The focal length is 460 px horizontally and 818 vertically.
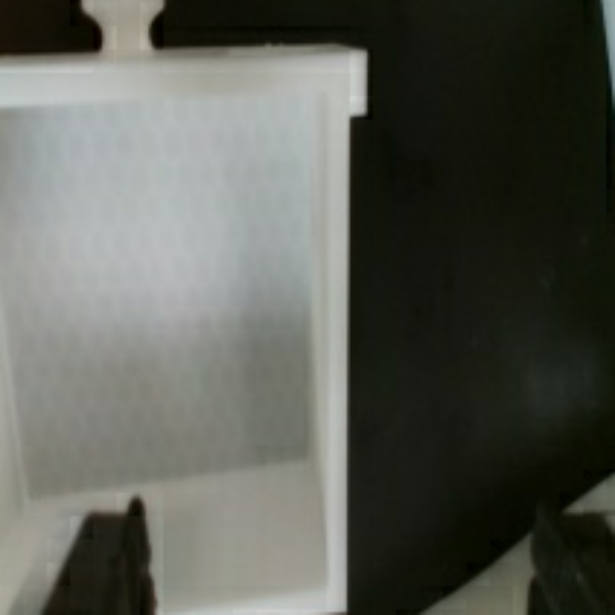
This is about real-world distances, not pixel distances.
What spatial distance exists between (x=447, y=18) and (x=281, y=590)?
10.8 cm

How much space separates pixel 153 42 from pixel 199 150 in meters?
0.021

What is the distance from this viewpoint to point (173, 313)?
14.8 cm

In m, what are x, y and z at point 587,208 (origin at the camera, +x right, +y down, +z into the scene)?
(0.098, -0.019, 0.161)

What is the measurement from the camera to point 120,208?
0.141m

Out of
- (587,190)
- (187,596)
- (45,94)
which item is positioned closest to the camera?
(45,94)

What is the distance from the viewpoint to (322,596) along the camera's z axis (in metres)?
0.122

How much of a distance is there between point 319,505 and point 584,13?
12.4 cm

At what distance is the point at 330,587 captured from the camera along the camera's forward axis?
0.400ft

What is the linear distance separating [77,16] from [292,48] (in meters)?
0.061

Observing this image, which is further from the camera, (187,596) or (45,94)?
(187,596)

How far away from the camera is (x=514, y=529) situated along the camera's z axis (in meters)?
0.182

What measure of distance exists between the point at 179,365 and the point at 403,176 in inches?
3.22

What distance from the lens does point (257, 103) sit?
0.461ft

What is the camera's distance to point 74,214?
13.9cm

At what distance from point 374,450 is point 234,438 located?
1.99 inches

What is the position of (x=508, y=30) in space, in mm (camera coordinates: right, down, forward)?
(64, -50, 147)

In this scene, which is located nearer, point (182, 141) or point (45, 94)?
point (45, 94)

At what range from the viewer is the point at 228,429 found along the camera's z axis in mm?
158

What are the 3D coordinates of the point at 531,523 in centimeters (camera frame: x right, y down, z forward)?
(8.8, 4.8, 18.2)

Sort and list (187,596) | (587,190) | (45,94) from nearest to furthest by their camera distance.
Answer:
1. (45,94)
2. (187,596)
3. (587,190)

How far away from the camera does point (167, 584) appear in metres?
0.133

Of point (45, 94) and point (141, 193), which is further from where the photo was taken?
point (141, 193)
